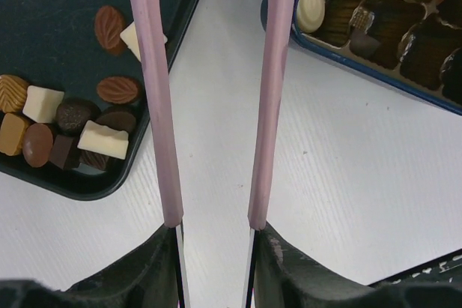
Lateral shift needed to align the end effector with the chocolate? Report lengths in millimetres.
left: 140

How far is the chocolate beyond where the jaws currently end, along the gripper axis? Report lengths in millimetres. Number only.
116

